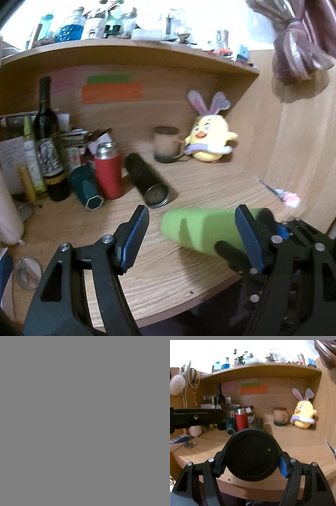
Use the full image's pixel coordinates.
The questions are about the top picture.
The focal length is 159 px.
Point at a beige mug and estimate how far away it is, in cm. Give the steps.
Location: (166, 147)
Opposite edges: (153, 144), (183, 144)
Size in pixels = 183 − 153 = 30 px
True size ≈ 10.6 cm
Depth = focal length × true size ÷ size in pixels = 159 × 10.6 ÷ 30 = 56.2 cm
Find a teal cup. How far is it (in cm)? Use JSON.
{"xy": [86, 189], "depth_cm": 28.0}
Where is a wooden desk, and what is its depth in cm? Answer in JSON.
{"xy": [166, 264], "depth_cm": 21.8}
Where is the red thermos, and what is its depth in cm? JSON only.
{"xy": [108, 173], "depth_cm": 31.1}
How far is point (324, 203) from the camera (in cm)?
32.1
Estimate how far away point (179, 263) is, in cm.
22.3
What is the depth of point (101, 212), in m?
0.298
